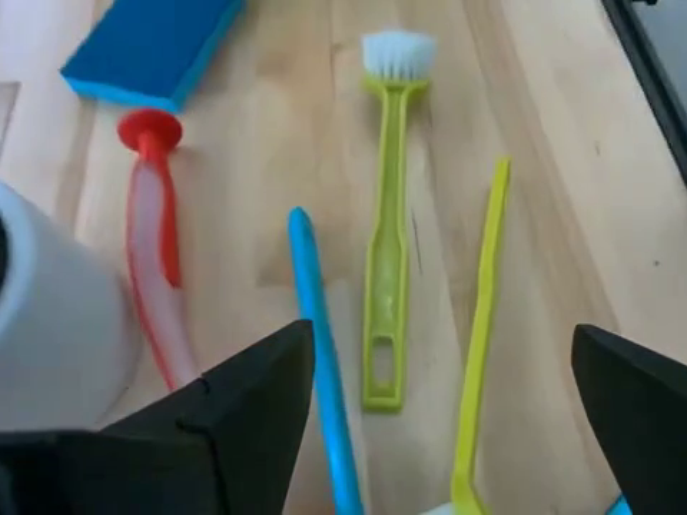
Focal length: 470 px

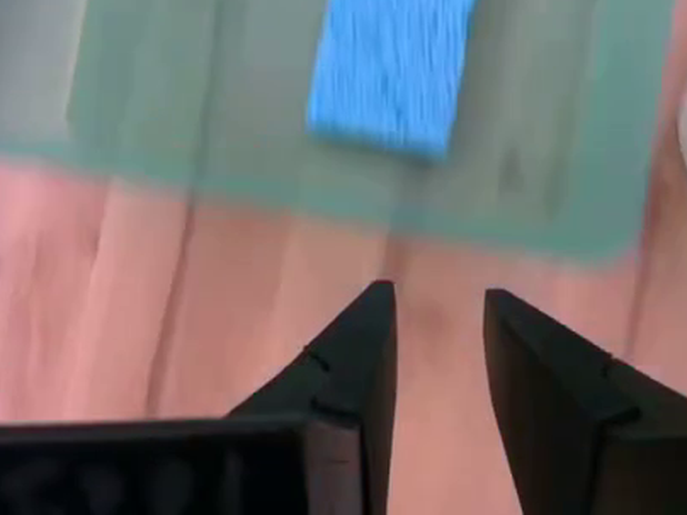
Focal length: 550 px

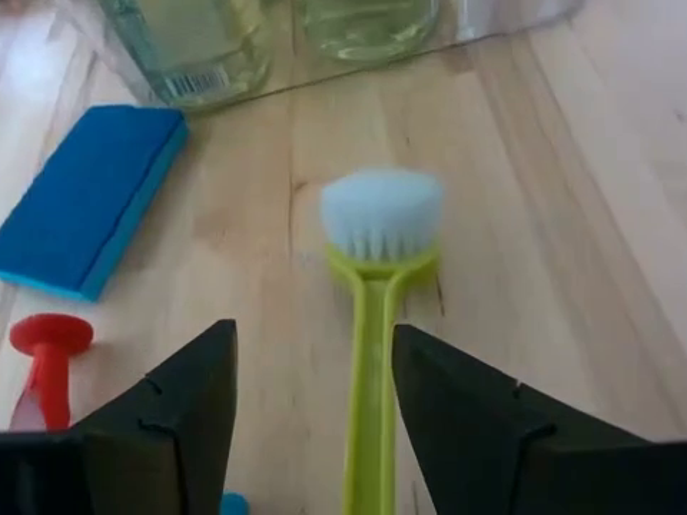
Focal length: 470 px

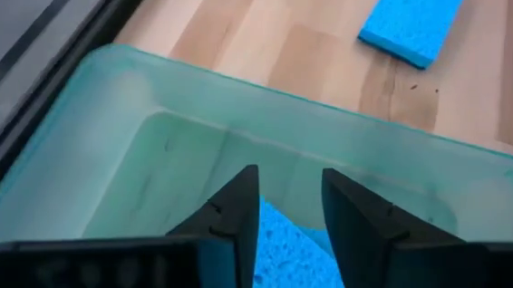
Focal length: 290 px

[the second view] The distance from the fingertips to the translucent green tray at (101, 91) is 21 centimetres.
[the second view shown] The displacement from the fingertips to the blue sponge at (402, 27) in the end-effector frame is 1 centimetre to the left, 5 centimetres up and 15 centimetres forward.
